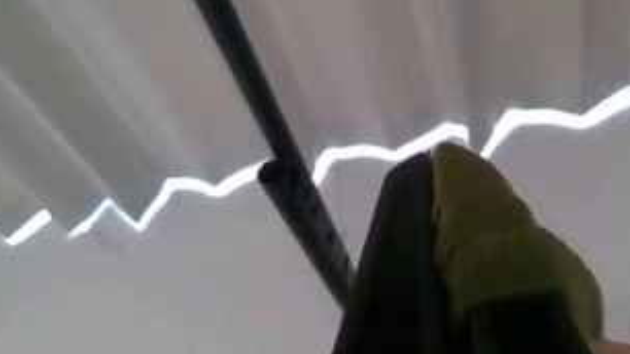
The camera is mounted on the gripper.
Judge whether point (x=147, y=299) lies more than 3 m away from the camera.
No
Give the 3D distance separating point (x=377, y=60) and point (x=488, y=5). (Unit: m)
Estimated: 0.24 m.
How far is point (x=225, y=190) from me, looking through this camera? (Unit: m)
1.59 m, roughly.
What's the depth to point (x=488, y=5)? (Unit: m)
Roughly 1.21 m from the viewpoint.
